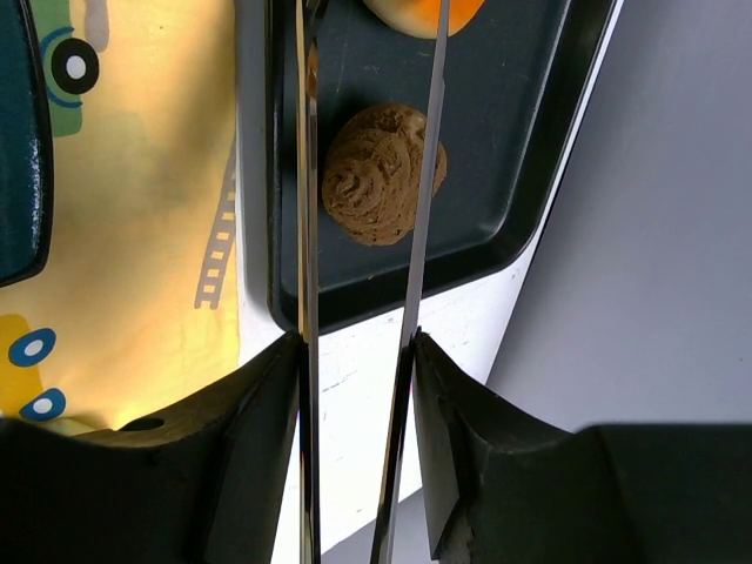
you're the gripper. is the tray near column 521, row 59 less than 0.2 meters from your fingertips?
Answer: no
